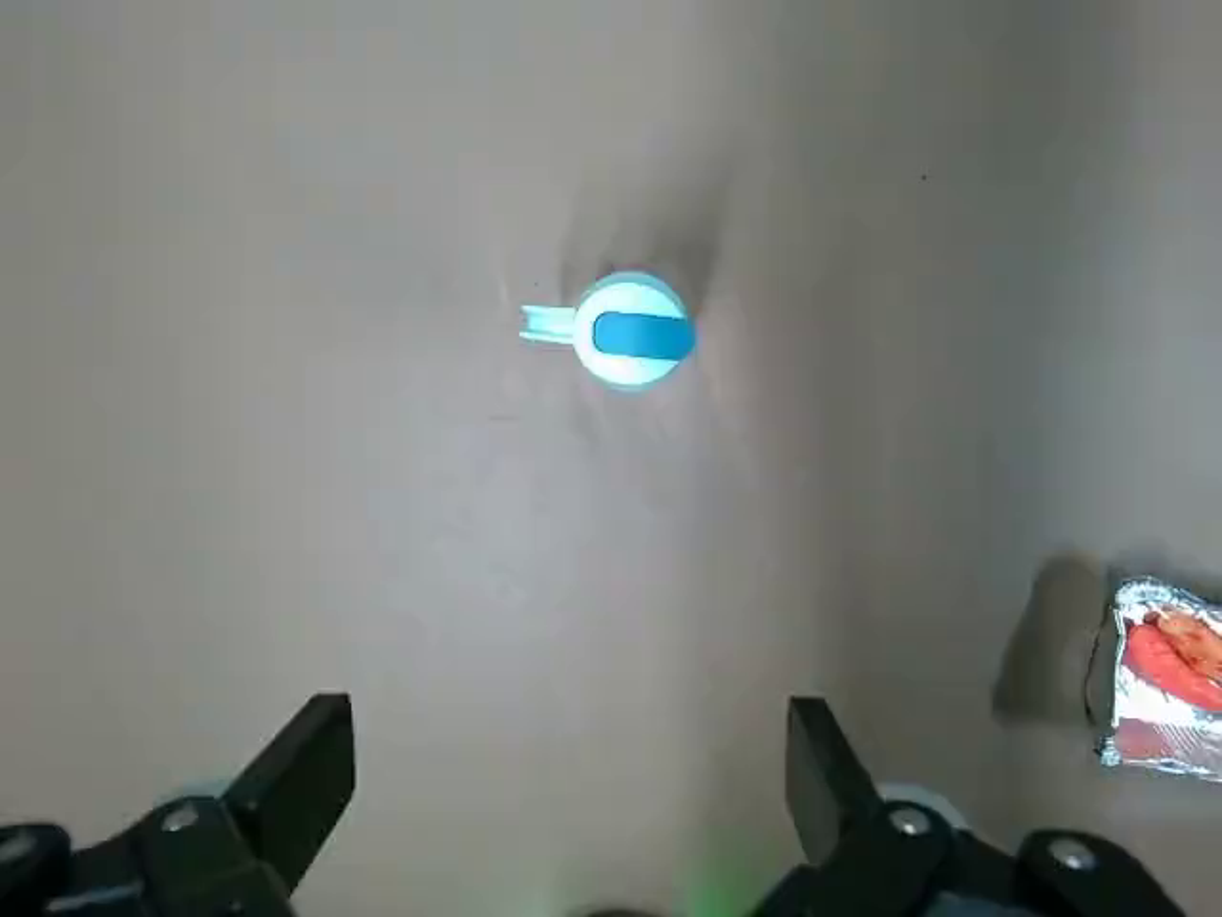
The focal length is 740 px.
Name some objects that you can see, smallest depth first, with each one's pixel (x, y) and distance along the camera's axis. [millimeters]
light blue plastic cup: [629, 329]; 389 mm
silver foil snack packet: [1161, 642]; 602 mm

